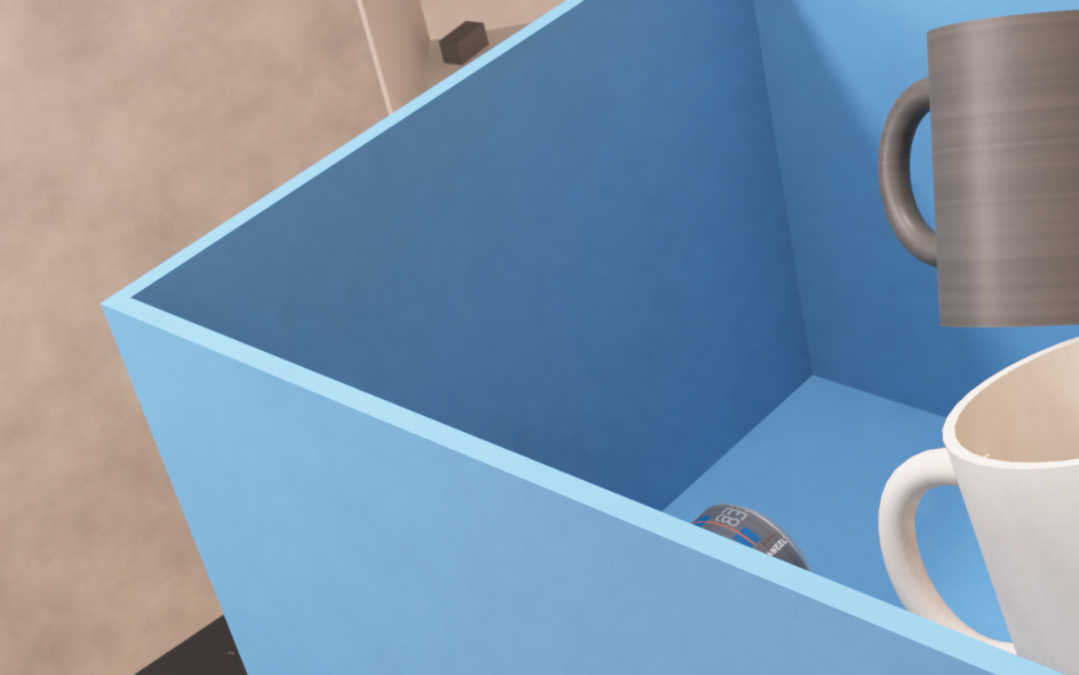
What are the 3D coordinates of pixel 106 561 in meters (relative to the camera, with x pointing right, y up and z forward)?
(-0.260, -0.134, 1.145)

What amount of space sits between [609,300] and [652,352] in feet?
0.124

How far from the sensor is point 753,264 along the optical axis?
76.8cm

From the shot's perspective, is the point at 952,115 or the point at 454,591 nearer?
the point at 454,591

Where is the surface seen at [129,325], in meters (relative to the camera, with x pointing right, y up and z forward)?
(-0.117, 0.003, 0.543)

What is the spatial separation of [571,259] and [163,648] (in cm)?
60.6

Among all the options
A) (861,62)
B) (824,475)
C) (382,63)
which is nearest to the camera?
(861,62)

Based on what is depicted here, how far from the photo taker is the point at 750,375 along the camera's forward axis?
786mm

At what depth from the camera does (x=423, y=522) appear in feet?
1.590

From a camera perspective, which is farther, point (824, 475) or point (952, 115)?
point (824, 475)

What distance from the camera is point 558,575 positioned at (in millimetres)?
452

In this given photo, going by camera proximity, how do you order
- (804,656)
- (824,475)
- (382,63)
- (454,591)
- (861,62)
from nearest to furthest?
(804,656) < (454,591) < (861,62) < (824,475) < (382,63)

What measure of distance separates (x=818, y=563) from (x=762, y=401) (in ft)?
0.320

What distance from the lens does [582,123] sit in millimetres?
672

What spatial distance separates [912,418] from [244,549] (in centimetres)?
32.0

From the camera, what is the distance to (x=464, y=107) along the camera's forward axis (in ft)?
2.059

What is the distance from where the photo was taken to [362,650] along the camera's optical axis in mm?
554

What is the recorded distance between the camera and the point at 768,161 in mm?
758

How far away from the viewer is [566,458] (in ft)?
2.335

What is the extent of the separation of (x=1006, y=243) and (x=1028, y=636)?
0.353 ft

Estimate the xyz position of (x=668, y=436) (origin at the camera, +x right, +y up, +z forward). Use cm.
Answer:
(5.1, -3.9, 75.5)

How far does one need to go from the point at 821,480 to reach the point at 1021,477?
0.314 meters
